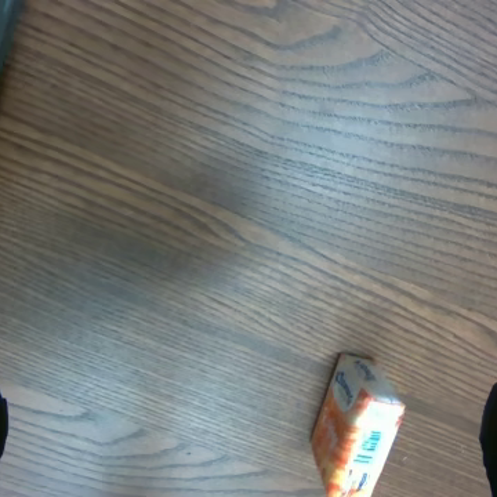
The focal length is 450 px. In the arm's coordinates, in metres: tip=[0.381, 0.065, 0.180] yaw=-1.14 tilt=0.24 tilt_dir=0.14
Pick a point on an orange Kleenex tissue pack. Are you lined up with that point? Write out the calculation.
Orange Kleenex tissue pack: pixel (362, 409)
Spot straight below the gripper: (213, 237)
Gap right in the image ≈ 0.083 m
Gap up in the image ≈ -0.091 m
Image right, in the arm's axes = (cos(yaw), sin(yaw)) = (cos(-1.14), sin(-1.14)) = (0.418, -0.909)
Image up, in the arm's axes = (-sin(yaw), cos(yaw)) = (0.909, 0.418)
Move = gap right · image right + gap up · image up = 0.083 · (0.418, -0.909) + (-0.091) · (0.909, 0.418) = (-0.048, -0.113) m
Goal = tip + move = (0.381, 0.065) + (-0.048, -0.113) = (0.333, -0.048) m
Distance to move = √((-0.048)² + (-0.113)²) = 0.123 m
Lined up (within 0.02 m)? 0.123 ≥ 0.02, so no
